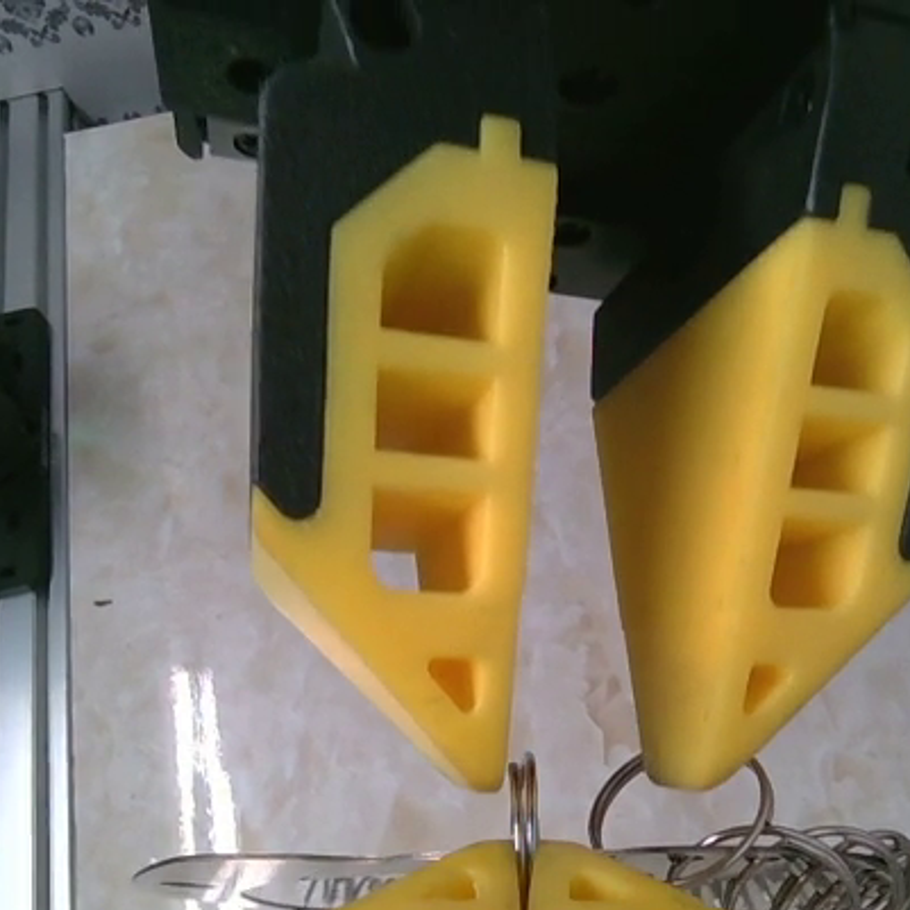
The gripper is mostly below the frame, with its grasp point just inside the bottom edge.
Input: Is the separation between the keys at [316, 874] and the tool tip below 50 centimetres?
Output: yes
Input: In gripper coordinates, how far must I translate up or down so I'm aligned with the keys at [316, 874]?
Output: down 24.5 centimetres
